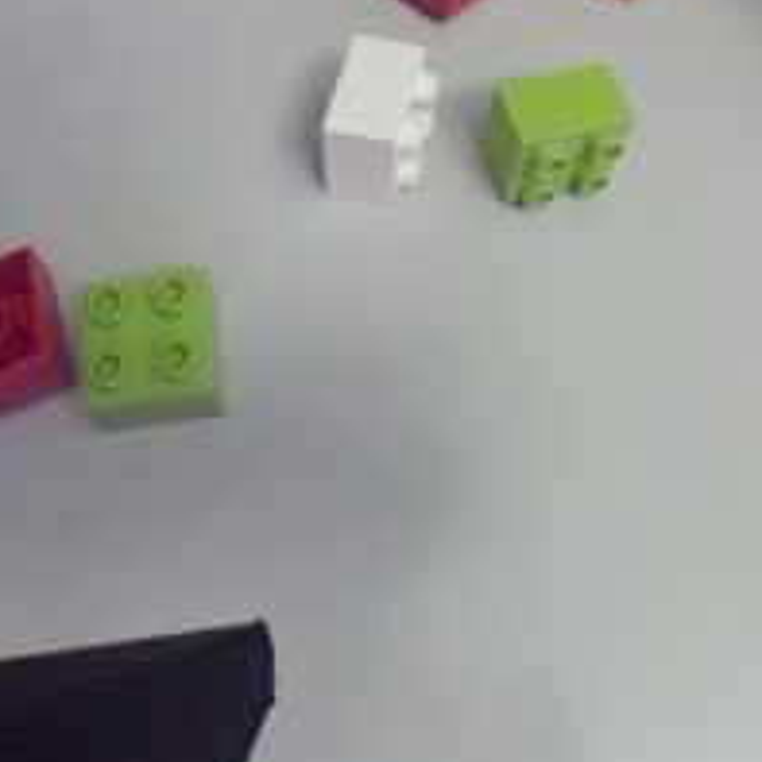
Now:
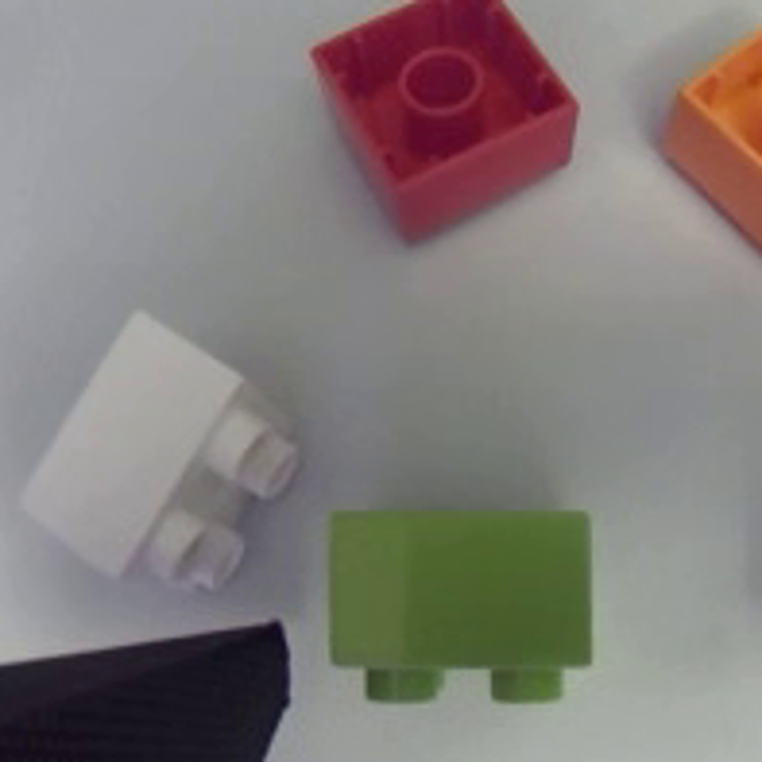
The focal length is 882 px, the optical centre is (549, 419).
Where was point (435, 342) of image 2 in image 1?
[475, 64]
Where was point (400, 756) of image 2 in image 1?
[541, 255]
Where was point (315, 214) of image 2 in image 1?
[382, 24]
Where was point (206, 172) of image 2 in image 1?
[306, 18]
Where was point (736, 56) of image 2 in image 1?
out of view
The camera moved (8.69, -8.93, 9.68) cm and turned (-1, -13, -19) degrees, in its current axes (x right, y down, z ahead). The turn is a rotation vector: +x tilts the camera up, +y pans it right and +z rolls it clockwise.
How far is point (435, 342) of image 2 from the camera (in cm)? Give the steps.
Match in image 1: (475, 64)
Lens distortion: too large to triangulate
Estimated depth ≈ 14.2 cm
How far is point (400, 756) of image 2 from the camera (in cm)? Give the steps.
Match in image 1: (541, 255)
Lens distortion: too large to triangulate
Estimated depth ≈ 12.7 cm
